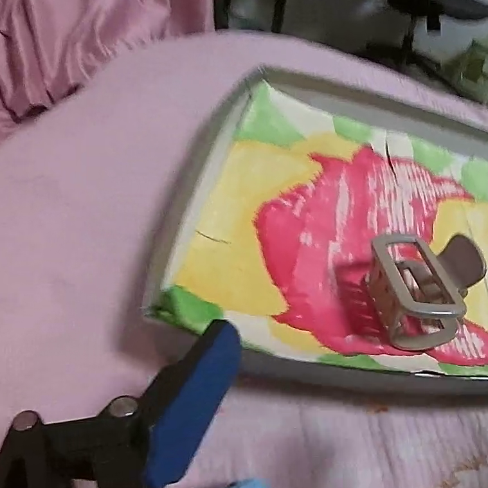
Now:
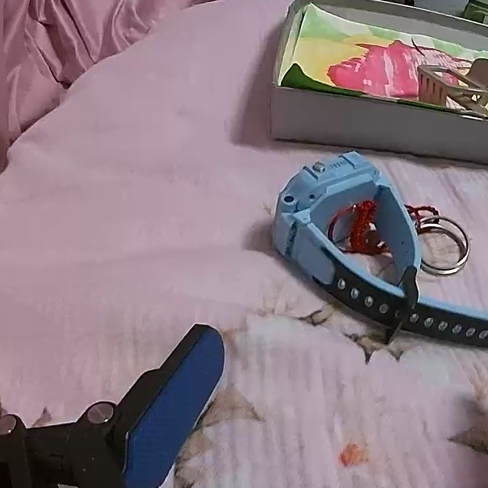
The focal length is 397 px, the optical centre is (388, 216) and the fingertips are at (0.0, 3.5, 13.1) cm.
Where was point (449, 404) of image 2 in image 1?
out of view
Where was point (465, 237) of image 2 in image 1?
out of view
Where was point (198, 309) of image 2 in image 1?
out of view
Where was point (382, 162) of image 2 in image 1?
[296, 411]
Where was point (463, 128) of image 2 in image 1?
[412, 381]
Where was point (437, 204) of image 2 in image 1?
out of view
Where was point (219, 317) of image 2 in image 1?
out of view
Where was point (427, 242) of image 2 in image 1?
out of view
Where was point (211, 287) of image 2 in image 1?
out of view
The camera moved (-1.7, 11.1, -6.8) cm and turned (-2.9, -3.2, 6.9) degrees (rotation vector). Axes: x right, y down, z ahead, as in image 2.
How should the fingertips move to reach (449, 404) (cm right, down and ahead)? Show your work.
In image 1: out of view, so can't triangulate
Estimated depth ~ 11.2 cm
Right of the camera ~ 1.9 cm
Down from the camera ~ 5.8 cm
Offset = (right, down, depth) - fingertips = (1.9, 5.8, 11.2) - (0.0, 3.5, 13.1) = (1.9, 2.3, -1.9) cm
Would closing now pinch that exact spot? maybe
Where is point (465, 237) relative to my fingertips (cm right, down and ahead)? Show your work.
In image 1: out of view, so can't triangulate
Estimated depth ~ 19.0 cm
Right of the camera = (x - centre x) * depth / focal length = (465 - 388) * 19.0 / 397 = 3.7 cm
Down from the camera = (y - centre y) * depth / focal length = (237 - 216) * 19.0 / 397 = 1.0 cm
Offset = (right, down, depth) - fingertips = (3.7, 1.0, 19.0) - (0.0, 3.5, 13.1) = (3.7, -2.5, 5.9) cm
Would closing now pinch that exact spot? no
